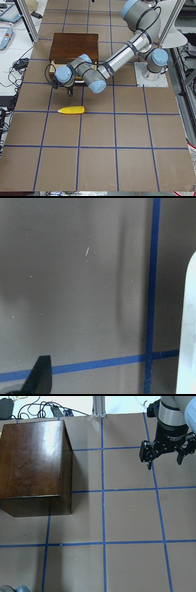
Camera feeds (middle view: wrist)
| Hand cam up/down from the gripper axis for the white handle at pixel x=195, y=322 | up |
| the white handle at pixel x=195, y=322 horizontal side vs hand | right |
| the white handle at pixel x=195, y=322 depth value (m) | 0.138 |
